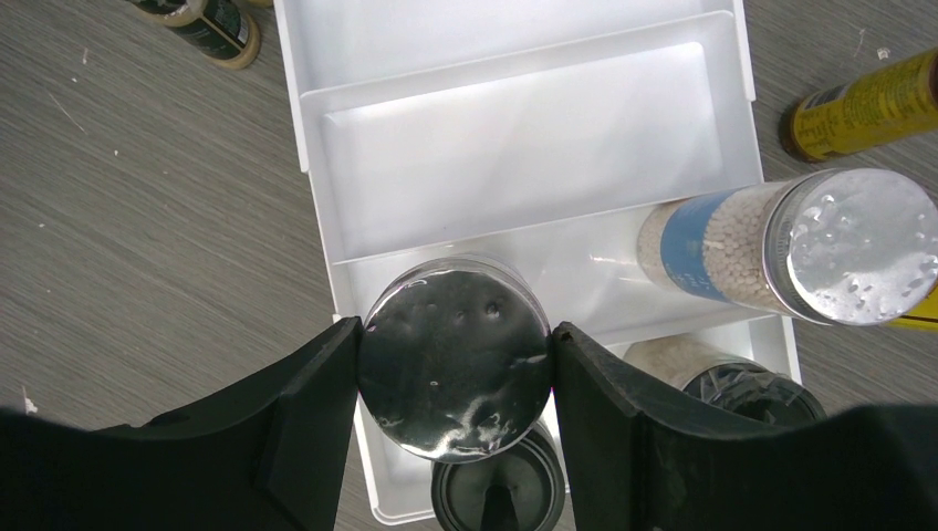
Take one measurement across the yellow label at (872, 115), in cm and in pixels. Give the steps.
True size ≈ 3.6 cm
Opposite edges: (860, 78), (881, 142)
Size in pixels = √((881 - 860)² + (142 - 78)²) = 67 px
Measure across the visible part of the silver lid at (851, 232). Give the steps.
True size ≈ 5.5 cm
Opposite edges: (851, 169), (851, 324)
Size in pixels = 324 - 169 = 155 px
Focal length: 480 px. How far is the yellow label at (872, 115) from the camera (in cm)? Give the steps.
Depth = focal length · true size / size in pixels = 480 · 3.6 / 67 = 25.8 cm
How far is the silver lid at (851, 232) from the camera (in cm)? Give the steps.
Depth = focal length · true size / size in pixels = 480 · 5.5 / 155 = 17.0 cm
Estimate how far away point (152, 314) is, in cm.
32.8
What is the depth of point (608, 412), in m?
0.081
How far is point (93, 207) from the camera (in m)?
0.325
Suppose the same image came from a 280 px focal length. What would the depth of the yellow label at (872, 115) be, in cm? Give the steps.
Depth = focal length · true size / size in pixels = 280 · 3.6 / 67 = 15.0 cm
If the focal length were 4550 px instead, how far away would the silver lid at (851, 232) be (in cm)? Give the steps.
Depth = focal length · true size / size in pixels = 4550 · 5.5 / 155 = 161.5 cm
